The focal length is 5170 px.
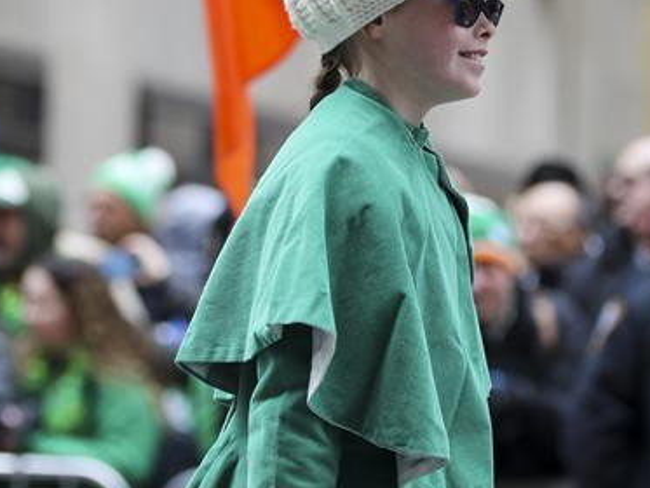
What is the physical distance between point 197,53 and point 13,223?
19.7 metres

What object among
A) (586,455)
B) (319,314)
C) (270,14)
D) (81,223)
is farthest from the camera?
(81,223)

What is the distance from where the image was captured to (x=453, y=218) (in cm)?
806

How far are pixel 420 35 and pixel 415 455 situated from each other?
0.75m

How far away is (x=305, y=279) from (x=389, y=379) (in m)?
0.20

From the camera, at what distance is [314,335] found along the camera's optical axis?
7425 mm

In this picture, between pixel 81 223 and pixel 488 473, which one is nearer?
pixel 488 473

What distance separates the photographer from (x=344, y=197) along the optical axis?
24.7 feet

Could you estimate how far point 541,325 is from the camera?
1758 cm

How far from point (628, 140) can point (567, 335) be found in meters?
37.7

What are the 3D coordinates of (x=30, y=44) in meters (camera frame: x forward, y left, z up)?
(34.70, 1.98, 1.34)

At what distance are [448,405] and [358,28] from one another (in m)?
0.62

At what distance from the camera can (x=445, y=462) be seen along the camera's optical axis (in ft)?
24.6

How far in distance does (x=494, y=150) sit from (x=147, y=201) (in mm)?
28320

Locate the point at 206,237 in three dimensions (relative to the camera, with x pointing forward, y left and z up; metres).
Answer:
(21.86, 0.50, 0.03)

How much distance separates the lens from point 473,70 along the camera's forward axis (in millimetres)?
7936

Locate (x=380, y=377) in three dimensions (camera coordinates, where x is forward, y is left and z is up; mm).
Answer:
(7463, -80, -192)

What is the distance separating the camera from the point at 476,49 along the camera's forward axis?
792 cm

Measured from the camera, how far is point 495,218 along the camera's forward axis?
723 inches

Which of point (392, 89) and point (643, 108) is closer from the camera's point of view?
point (392, 89)

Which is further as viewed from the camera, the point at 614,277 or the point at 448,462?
the point at 614,277

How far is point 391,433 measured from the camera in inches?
292

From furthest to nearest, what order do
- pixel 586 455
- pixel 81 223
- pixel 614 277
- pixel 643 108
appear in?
pixel 643 108, pixel 81 223, pixel 614 277, pixel 586 455
